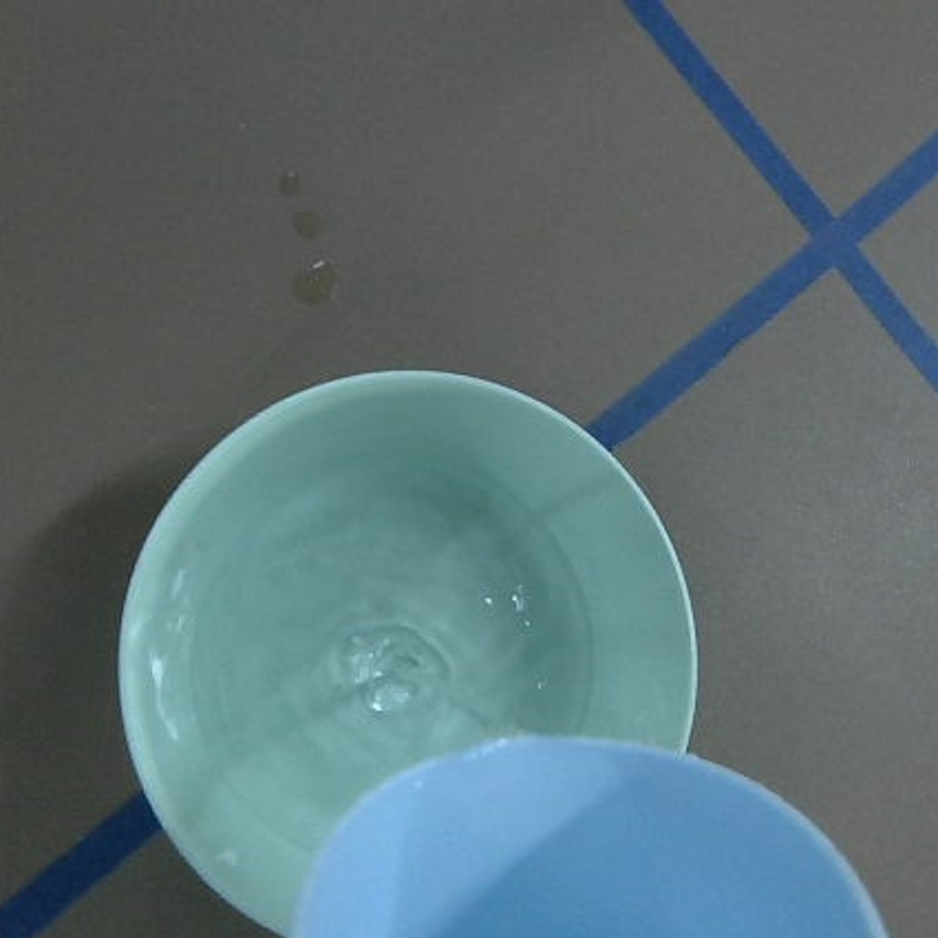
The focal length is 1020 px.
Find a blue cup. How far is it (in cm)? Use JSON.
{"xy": [546, 899], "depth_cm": 15.7}
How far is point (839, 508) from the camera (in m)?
0.284
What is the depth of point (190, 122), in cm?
26.3
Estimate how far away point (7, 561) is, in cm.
23.9
